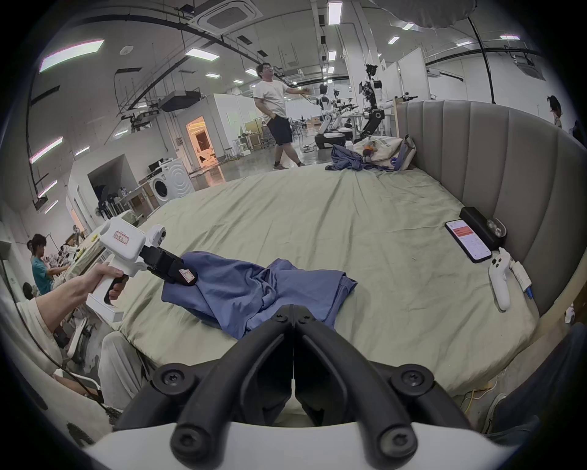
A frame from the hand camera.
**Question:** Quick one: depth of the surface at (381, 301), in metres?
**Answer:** 0.269 m.

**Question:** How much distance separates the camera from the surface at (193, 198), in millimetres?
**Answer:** 1137 mm.

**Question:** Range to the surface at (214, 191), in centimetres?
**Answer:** 110.8 cm.

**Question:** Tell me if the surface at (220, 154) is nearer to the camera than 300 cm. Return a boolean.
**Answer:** False

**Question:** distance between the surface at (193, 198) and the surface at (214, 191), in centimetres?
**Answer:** 19.5 cm.

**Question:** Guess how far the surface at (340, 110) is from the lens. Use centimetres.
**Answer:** 318.4 cm.

